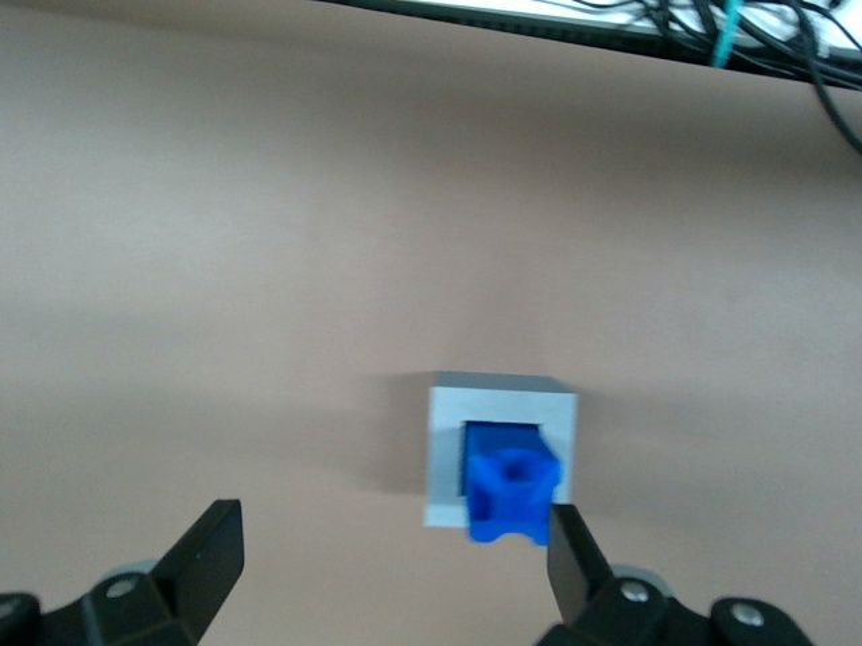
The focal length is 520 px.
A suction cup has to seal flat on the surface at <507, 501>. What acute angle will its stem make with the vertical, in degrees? 4
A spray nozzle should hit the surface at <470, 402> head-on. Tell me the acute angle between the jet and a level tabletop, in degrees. 87
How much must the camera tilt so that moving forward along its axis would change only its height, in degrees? 2
